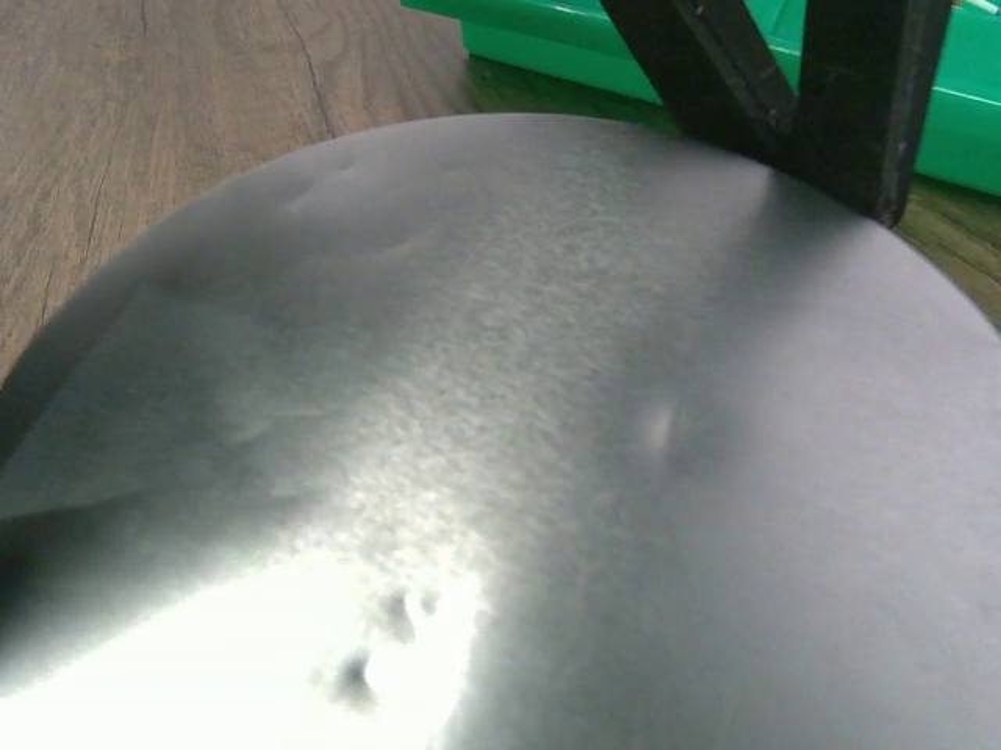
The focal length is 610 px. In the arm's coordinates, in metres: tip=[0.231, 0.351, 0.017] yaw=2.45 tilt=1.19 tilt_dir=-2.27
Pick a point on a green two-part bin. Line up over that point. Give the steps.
Green two-part bin: pixel (568, 39)
Going straight down, the gripper lands at: (507, 595)
Gap right in the picture ≈ 0.021 m
Gap up in the picture ≈ 0.182 m
Picture right, in the arm's axes = (cos(yaw), sin(yaw)) = (cos(2.45), sin(2.45)) = (-0.770, 0.638)
Picture up, in the arm's axes = (-sin(yaw), cos(yaw)) = (-0.638, -0.770)
Move = gap right * picture right + gap up * picture up = 0.021 * (-0.770, 0.638) + 0.182 * (-0.638, -0.770) = (-0.132, -0.127) m
Goal = tip + move = (0.231, 0.351) + (-0.132, -0.127) = (0.099, 0.224) m
Distance to move = sqrt((-0.132)^2 + (-0.127)^2) = 0.183 m
Already lined up (within 0.02 m)? 0.183 >= 0.02, so no
